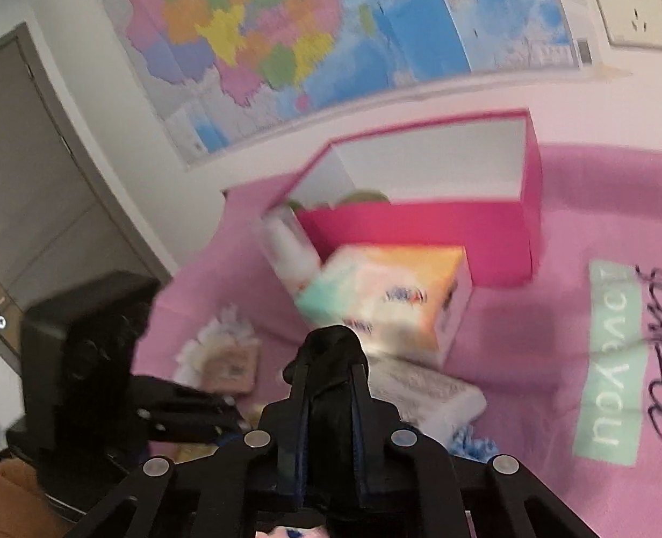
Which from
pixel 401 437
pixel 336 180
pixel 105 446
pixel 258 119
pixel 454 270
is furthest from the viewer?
pixel 258 119

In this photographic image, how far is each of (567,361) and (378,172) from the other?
14.11 inches

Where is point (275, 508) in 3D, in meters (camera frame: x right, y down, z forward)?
(-0.013, 0.054, 0.060)

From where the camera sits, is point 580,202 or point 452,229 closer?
point 452,229

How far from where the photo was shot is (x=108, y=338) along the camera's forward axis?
121mm

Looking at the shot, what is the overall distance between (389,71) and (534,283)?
0.316m

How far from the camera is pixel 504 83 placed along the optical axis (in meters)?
0.302

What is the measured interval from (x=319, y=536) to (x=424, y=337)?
146 millimetres

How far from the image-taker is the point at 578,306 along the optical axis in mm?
206

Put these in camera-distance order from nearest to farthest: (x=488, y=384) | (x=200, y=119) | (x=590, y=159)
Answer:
(x=488, y=384) → (x=590, y=159) → (x=200, y=119)

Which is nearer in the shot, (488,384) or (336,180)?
(488,384)

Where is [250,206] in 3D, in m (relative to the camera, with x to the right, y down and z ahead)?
(-0.170, -0.133, 0.679)

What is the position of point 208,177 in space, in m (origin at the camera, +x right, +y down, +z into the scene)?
(-0.323, -0.246, 0.817)

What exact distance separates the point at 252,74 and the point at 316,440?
0.579 m

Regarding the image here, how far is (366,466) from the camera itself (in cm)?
6.5

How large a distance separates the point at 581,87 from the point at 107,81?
1.200 metres

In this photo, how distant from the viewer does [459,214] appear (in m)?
0.231

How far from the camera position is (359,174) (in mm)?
484

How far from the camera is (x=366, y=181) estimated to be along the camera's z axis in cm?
48.6

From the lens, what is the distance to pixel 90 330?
0.349ft

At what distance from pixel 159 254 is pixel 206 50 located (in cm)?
119.5

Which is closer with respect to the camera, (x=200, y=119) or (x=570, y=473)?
(x=570, y=473)

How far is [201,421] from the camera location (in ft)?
0.553
